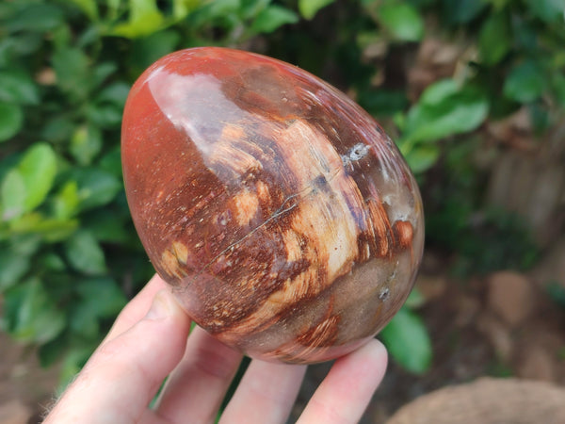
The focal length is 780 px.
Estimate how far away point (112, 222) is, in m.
0.275
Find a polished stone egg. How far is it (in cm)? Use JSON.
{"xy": [268, 203], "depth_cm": 22.5}
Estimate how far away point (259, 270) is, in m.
0.227
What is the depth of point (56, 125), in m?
0.273
